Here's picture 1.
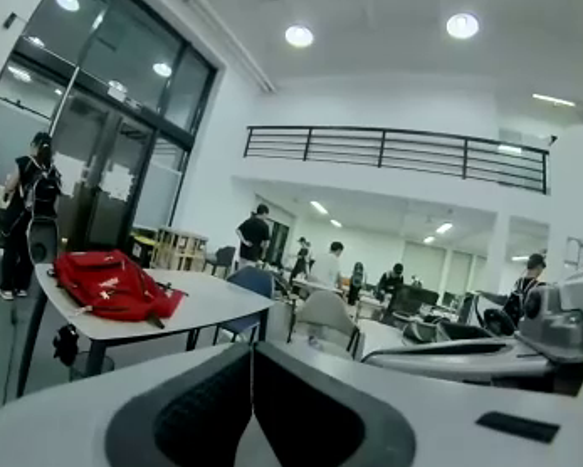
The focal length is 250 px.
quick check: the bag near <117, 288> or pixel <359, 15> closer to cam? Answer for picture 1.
The bag near <117, 288>.
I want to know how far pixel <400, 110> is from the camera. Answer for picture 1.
14.3ft.
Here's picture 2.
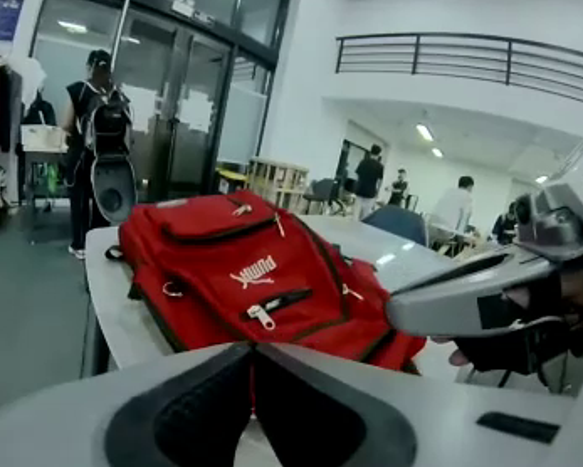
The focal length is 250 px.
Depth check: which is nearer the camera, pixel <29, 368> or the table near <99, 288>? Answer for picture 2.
The table near <99, 288>.
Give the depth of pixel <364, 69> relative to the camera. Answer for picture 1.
15.3ft.
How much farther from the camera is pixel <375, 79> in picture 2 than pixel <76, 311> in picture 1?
10.8ft.
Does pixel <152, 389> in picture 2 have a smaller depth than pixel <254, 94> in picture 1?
Yes.
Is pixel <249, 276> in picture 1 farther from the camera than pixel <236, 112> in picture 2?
No.
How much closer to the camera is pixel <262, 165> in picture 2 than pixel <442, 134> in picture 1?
3.8ft.
